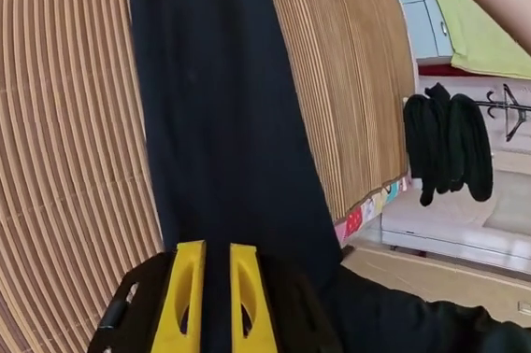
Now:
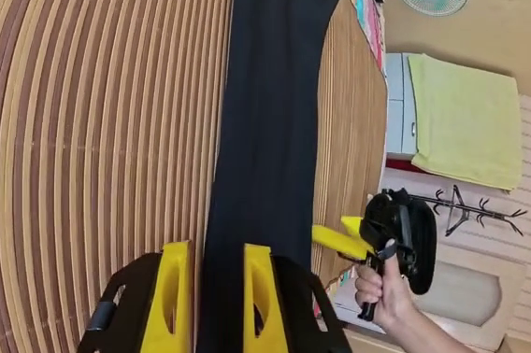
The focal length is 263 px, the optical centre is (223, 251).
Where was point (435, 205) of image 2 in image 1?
[488, 109]
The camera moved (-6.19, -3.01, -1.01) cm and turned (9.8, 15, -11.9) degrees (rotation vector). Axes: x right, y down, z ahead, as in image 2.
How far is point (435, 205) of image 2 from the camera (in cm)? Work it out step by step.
Match in image 1: (488, 109)
Lens distortion: too large to triangulate
Depth: about 188.4 cm
